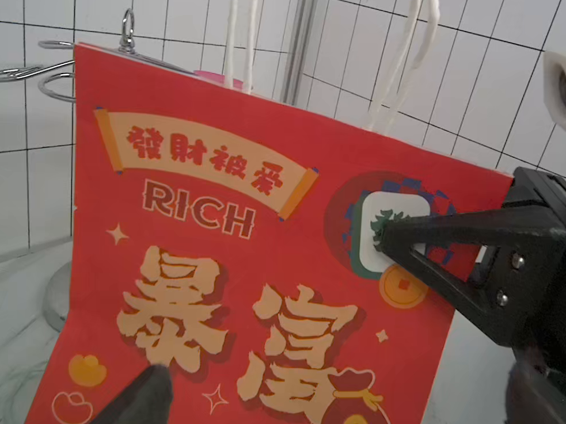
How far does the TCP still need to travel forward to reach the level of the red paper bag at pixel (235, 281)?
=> 10.1 cm
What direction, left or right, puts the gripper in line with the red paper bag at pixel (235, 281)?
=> Left
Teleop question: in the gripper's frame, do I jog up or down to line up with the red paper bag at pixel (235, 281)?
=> Down
